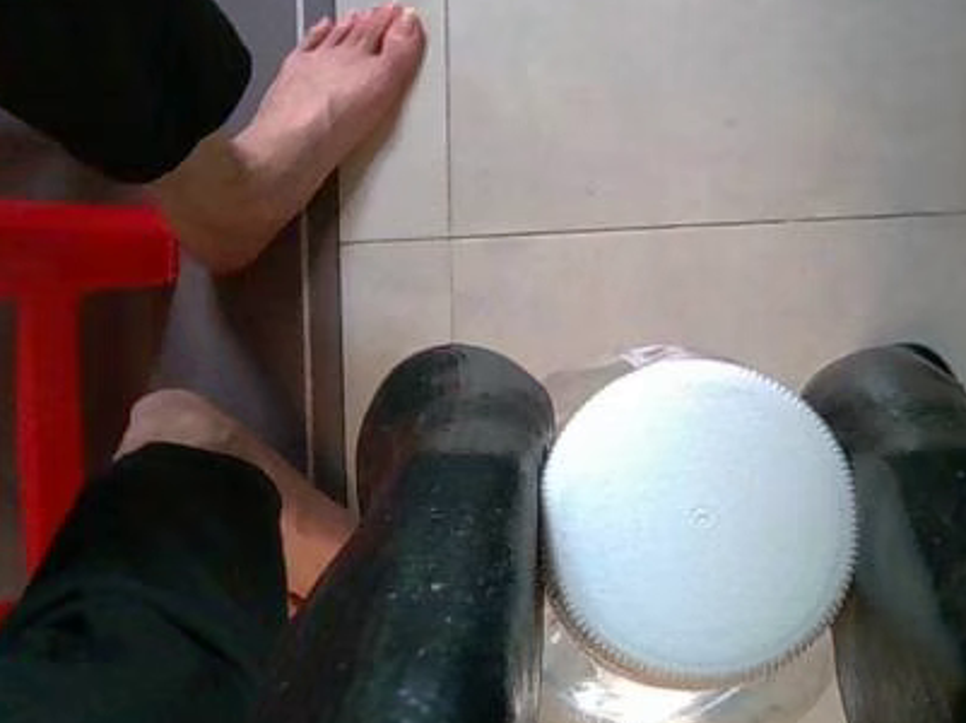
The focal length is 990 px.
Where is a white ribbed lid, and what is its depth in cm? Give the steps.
Location: (697, 504)
Opposite edges: (698, 360), (698, 685)
Size in the image = 685 - 360 = 325 px
Actual size ~ 2.7 cm
Distance = focal length * actual size / size in the image = 990 * 2.7 / 325 = 8.2 cm
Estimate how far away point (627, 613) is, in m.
0.077
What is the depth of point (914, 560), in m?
0.070
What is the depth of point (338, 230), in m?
0.709
